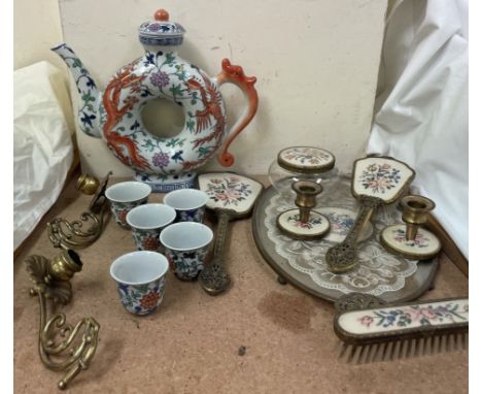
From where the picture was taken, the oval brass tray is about 73.9 cm away.
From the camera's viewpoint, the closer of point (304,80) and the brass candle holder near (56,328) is the brass candle holder near (56,328).
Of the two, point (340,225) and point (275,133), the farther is point (275,133).
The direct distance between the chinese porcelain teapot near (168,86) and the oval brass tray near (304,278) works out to 32.0 cm.
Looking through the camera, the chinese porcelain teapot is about 85.7 cm away.
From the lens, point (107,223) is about 86.2 cm away.
